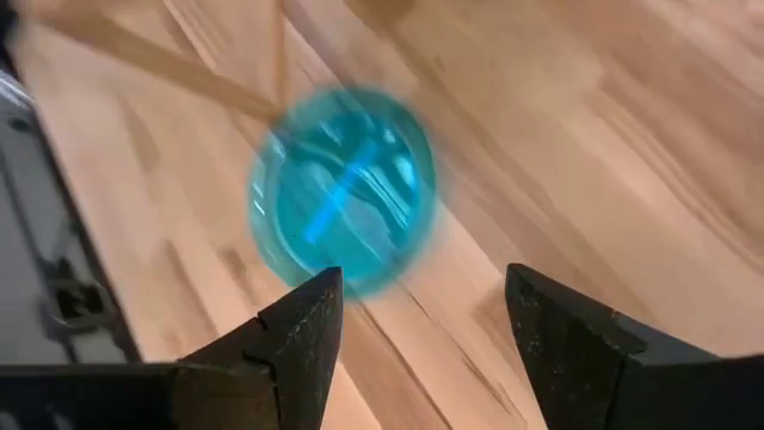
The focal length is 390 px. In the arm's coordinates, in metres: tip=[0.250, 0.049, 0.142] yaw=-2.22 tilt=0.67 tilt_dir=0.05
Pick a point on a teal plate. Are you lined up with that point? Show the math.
Teal plate: pixel (343, 184)
Where the gripper would land if lowered straight down: (518, 276)
Offset right in the picture ≈ -0.123 m
Offset up in the picture ≈ 0.068 m
Picture right, in the arm's axes = (cos(yaw), sin(yaw)) = (cos(-2.22), sin(-2.22)) = (-0.605, -0.797)
Picture up, in the arm's axes = (-sin(yaw), cos(yaw)) = (0.797, -0.605)
Move = offset right × picture right + offset up × picture up = -0.123 × (-0.605, -0.797) + 0.068 × (0.797, -0.605) = (0.129, 0.057) m
Target = tip + move = (0.250, 0.049) + (0.129, 0.057) = (0.379, 0.106) m
Distance to move = √(0.129² + 0.057²) = 0.141 m
Lined up (within 0.02 m)? 0.141 ≥ 0.02, so no
